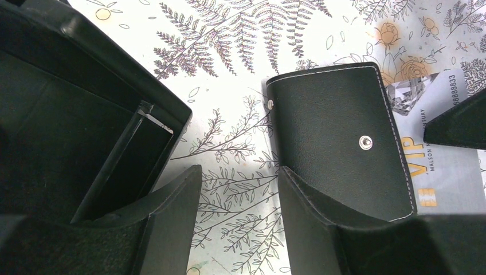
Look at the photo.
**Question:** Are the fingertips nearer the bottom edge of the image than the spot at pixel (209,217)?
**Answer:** No.

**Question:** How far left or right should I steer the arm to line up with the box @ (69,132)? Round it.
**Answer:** Roughly 10 centimeters to the left for the box @ (69,132).

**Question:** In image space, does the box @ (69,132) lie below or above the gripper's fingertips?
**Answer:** The box @ (69,132) appears above the gripper's fingertips in the picture.

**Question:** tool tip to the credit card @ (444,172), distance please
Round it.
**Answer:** My estimate: 13 centimeters.

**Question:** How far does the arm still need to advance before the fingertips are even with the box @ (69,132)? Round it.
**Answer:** The box @ (69,132) is 1 centimeter ahead.

